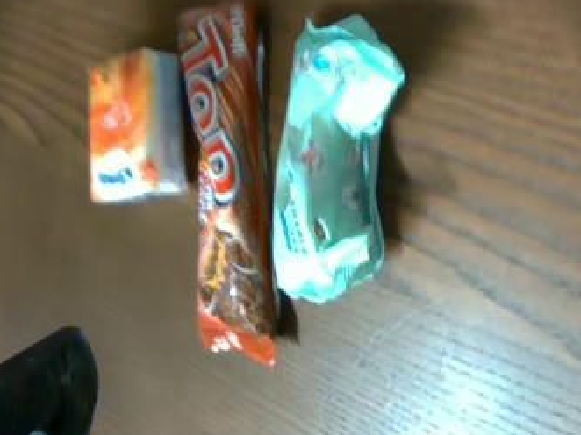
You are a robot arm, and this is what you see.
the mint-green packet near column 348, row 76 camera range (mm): 214
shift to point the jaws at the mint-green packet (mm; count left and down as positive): 7, -9
